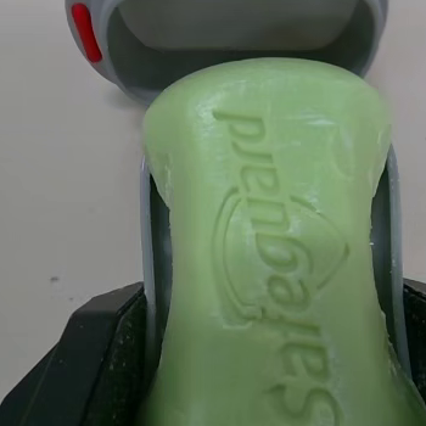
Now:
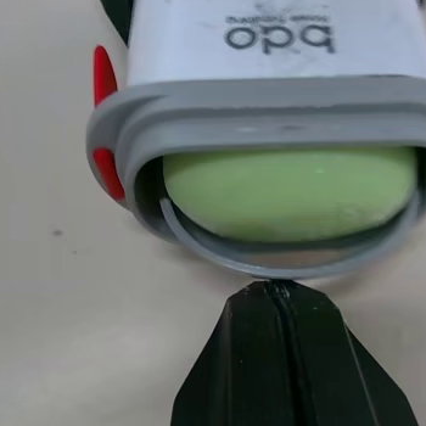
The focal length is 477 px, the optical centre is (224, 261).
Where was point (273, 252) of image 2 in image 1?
moved
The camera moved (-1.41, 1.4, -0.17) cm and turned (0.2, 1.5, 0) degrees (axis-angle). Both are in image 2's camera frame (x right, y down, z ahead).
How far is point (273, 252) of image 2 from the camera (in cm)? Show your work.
In image 1: it moved, so can't triangulate
Depth ≈ 9.2 cm
